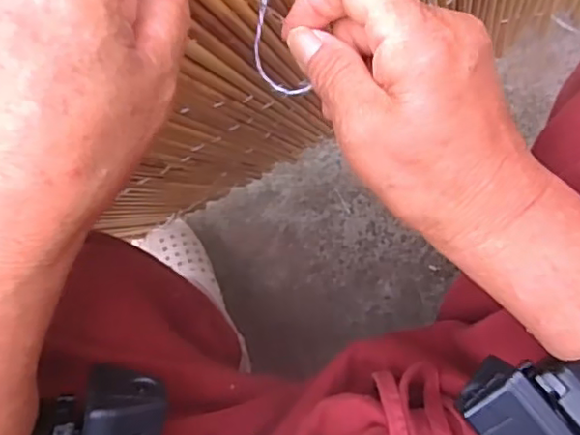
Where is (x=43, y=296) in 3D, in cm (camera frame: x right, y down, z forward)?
(-7.4, 2.3, 18.7)

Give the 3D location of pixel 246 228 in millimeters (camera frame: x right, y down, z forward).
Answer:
(-48, 10, 669)

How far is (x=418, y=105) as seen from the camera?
0.211 metres

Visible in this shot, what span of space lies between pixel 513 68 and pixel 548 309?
462 mm

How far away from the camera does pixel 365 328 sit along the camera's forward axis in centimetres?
64.9

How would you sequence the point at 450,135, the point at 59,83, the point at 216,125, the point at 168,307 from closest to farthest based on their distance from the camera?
1. the point at 59,83
2. the point at 450,135
3. the point at 168,307
4. the point at 216,125

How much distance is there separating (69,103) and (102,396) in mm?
110

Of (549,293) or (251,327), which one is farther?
(251,327)

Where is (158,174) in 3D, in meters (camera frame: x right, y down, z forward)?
(-0.095, -0.032, 0.436)

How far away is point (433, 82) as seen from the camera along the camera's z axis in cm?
21.0

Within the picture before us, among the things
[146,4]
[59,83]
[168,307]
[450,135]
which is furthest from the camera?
[168,307]

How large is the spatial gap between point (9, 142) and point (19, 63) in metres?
0.022

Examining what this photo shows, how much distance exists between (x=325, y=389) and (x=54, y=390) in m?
0.188

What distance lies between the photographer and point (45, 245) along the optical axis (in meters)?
0.180

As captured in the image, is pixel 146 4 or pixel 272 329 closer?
pixel 146 4

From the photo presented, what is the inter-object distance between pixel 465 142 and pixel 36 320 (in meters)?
0.155

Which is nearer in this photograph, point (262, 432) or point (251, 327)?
point (262, 432)

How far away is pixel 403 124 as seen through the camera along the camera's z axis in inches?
8.45

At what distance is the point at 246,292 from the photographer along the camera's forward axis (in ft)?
2.208

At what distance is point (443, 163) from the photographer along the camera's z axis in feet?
0.719

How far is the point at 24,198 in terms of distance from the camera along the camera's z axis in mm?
172

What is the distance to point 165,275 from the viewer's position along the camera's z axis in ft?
1.195

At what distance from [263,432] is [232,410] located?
2.7 cm
